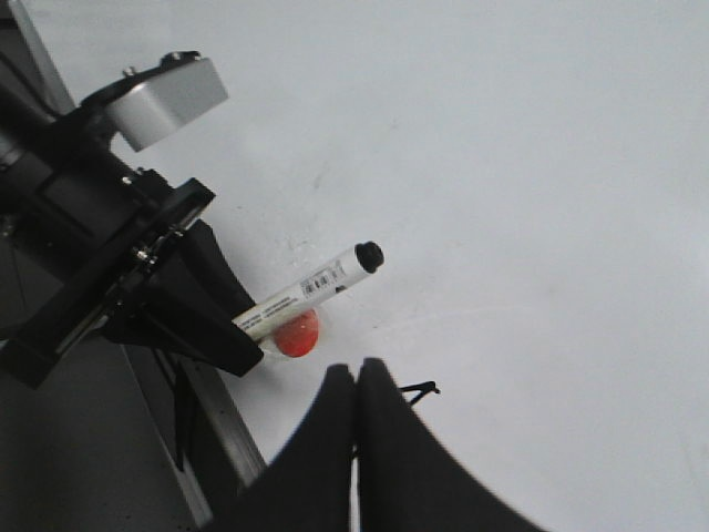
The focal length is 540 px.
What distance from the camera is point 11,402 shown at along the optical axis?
1173 mm

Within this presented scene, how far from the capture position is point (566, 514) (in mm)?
255

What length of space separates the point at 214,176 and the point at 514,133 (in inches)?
9.42

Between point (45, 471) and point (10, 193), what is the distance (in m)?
1.081

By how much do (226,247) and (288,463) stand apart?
0.349 m

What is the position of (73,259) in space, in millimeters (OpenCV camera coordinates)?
(-123, 2, 235)

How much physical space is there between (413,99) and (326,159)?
0.250 ft

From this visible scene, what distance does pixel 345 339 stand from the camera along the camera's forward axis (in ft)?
1.112

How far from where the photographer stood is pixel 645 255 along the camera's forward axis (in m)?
0.283

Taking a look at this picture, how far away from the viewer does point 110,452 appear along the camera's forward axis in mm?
1133

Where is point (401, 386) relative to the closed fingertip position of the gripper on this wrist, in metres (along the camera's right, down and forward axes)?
(0.024, 0.044, 0.195)

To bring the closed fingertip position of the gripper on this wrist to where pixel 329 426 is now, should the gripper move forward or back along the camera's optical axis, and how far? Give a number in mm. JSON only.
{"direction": "back", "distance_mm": 32}

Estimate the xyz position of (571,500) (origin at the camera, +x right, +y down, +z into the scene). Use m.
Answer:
(0.099, 0.115, 0.256)

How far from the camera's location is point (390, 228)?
0.355m

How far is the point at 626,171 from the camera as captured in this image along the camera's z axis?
0.303 meters

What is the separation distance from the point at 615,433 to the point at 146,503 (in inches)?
41.48

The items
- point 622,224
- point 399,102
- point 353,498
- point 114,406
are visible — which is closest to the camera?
point 353,498

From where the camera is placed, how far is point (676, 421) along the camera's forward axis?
0.251 meters

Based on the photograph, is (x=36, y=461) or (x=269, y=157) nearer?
(x=269, y=157)

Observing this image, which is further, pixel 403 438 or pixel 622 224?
pixel 622 224

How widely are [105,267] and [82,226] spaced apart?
23 millimetres

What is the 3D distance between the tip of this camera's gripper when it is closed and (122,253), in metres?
0.153

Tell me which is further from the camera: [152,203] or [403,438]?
[152,203]

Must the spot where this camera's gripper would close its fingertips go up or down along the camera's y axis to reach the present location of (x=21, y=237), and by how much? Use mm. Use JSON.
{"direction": "up", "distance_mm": 39}

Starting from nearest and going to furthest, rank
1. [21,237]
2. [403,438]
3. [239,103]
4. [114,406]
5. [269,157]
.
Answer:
[403,438]
[21,237]
[269,157]
[239,103]
[114,406]

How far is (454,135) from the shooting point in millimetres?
361

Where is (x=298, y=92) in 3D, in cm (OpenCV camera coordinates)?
(-4.9, -13.1, 44.0)
